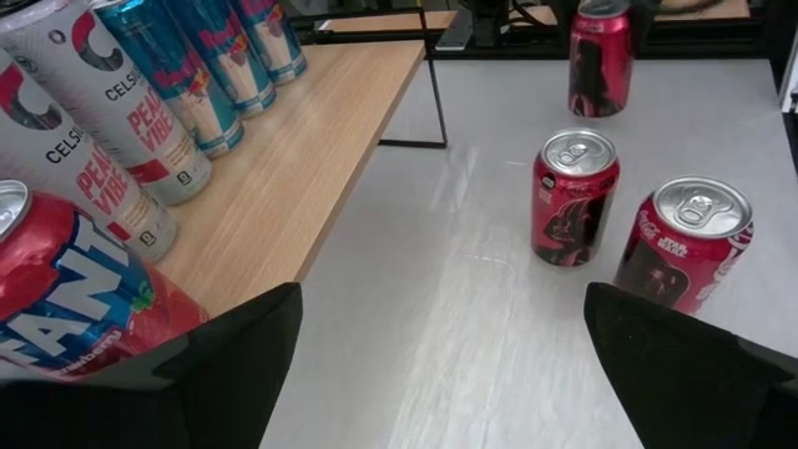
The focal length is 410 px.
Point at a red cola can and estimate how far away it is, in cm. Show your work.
Position in the image: (577, 167)
Opposite edges: (533, 185), (608, 207)
Size in pixels = √((608 − 533)² + (207 − 185)²) = 78 px
Actual size ≈ 6.1 cm
Depth = focal length × actual size / size in pixels = 410 × 6.1 / 78 = 32.1 cm
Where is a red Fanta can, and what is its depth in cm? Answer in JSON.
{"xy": [92, 307], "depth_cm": 16.0}
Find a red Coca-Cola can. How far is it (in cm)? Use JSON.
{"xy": [691, 236], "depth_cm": 25.0}
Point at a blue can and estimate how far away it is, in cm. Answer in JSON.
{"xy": [276, 26], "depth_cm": 38.2}
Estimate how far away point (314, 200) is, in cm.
30.2
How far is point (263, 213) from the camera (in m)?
0.305
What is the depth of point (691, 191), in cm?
26.3
